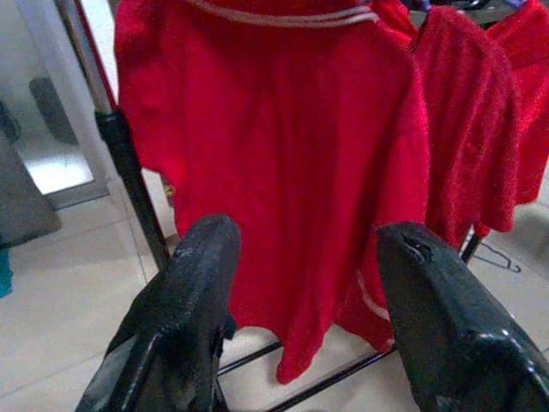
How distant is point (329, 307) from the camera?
0.520m

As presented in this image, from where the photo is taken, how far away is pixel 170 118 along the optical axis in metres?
0.426

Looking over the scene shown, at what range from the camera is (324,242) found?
450 millimetres

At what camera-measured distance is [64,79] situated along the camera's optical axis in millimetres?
1096

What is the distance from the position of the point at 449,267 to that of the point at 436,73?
1.399 ft

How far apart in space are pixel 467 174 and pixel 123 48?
1.507 feet

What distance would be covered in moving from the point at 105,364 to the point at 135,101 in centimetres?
40.0

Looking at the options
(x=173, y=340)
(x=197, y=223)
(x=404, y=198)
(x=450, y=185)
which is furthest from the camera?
(x=450, y=185)

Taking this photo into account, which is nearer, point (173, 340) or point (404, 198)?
point (173, 340)

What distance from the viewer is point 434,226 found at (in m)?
0.536

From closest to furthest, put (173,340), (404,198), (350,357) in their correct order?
(173,340), (404,198), (350,357)

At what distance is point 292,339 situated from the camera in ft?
2.105

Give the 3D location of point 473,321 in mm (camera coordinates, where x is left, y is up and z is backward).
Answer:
(-34, -20, -60)

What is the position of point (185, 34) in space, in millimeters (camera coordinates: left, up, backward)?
(96, 179, -362)

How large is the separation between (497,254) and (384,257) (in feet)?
4.153

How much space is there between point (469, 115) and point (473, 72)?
50 millimetres

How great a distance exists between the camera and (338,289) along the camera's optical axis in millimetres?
499

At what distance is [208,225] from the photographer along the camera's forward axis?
0.281 feet

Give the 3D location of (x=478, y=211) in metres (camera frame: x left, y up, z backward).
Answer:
(-0.296, -0.006, -0.518)

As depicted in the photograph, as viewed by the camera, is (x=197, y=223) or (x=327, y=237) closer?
(x=197, y=223)

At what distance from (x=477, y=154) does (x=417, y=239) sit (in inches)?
17.72

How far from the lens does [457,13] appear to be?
39.8 cm

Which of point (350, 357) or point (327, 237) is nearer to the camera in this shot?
point (327, 237)
